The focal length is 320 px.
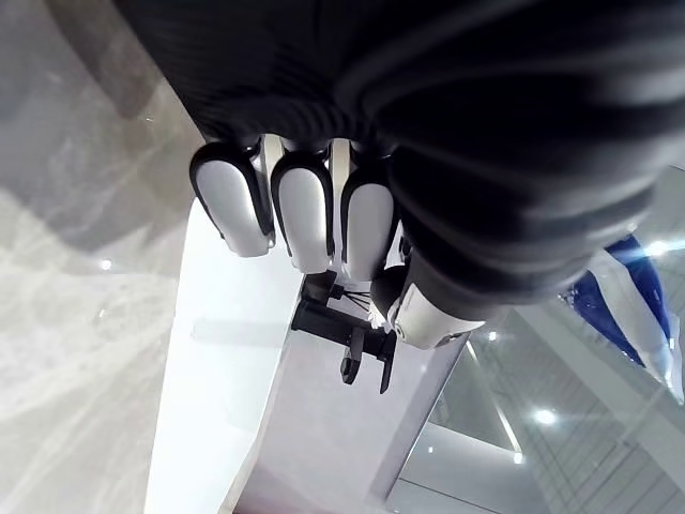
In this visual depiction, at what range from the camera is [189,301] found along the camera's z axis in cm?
17.4

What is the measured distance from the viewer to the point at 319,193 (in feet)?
0.30

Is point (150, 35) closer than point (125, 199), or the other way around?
point (150, 35)

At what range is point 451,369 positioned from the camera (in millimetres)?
602

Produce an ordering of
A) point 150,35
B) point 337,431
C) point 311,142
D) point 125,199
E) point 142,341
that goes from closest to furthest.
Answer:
point 150,35, point 311,142, point 125,199, point 142,341, point 337,431

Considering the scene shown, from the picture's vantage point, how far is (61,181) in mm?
82

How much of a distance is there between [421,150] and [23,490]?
0.504ft

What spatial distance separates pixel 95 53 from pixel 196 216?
0.08 metres

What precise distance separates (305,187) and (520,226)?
2.20 inches

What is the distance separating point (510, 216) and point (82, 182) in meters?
0.11

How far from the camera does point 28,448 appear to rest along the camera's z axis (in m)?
0.10

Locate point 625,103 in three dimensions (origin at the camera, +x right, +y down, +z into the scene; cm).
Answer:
(3.6, -2.3, 4.4)

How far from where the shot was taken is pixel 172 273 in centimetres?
14.9

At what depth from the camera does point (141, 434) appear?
16.8 cm

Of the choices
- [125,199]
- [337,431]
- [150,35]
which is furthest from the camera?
[337,431]

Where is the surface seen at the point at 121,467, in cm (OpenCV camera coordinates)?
(-11.5, 9.4, 15.5)

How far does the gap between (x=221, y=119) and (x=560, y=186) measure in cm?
7.4

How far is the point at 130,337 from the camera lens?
13.3cm

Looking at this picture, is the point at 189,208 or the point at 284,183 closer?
the point at 284,183

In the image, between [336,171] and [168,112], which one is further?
[168,112]

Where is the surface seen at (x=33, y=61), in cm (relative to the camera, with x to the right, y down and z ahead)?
(-6.9, -4.5, 6.6)

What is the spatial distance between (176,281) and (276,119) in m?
0.11

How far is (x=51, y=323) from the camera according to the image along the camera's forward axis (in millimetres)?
93
